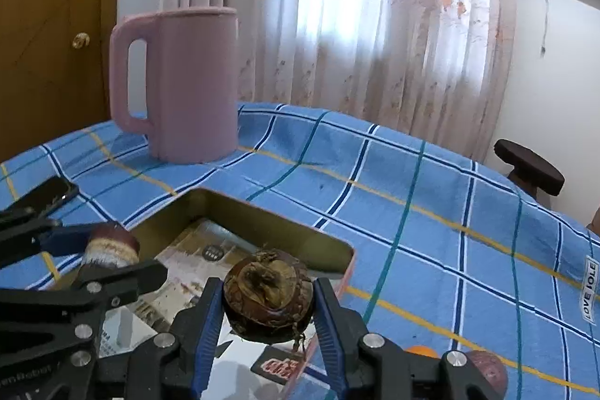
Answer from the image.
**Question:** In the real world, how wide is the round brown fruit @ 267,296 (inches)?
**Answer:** 1.4 inches.

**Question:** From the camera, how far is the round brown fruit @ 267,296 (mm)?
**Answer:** 104 millimetres.

